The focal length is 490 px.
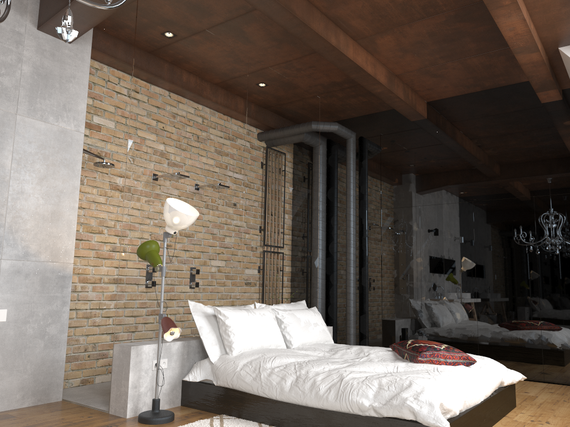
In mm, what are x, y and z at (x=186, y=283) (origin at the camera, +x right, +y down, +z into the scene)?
(-855, 608, 4296)

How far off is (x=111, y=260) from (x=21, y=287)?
117 cm

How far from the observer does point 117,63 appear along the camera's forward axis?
16.4 ft

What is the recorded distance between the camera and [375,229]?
6.62 m

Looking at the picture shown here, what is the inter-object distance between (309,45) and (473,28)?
1.54 metres

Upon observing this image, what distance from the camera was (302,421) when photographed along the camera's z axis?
3213mm

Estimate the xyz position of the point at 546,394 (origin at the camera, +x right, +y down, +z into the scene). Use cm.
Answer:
(244, 169, 460)

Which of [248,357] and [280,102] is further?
[280,102]

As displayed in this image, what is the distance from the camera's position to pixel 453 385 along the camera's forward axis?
10.2 feet

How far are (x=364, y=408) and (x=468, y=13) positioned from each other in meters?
3.44

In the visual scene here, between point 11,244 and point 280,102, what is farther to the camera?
point 280,102

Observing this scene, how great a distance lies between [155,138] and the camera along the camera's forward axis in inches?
162

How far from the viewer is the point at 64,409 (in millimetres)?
3696

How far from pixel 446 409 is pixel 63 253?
312 cm

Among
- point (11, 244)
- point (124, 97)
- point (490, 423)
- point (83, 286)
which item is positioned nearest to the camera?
point (490, 423)

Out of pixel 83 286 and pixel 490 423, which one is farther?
pixel 83 286

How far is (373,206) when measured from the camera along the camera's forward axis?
6.69 meters

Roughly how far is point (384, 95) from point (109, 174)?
3.15 meters

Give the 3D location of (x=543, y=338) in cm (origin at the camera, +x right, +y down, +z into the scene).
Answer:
(277, 134, 528)

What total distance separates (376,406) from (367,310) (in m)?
3.70

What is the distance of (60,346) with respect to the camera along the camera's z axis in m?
4.00

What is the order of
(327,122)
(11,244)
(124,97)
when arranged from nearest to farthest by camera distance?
1. (11,244)
2. (124,97)
3. (327,122)

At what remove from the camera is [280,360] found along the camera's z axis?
3.70 metres
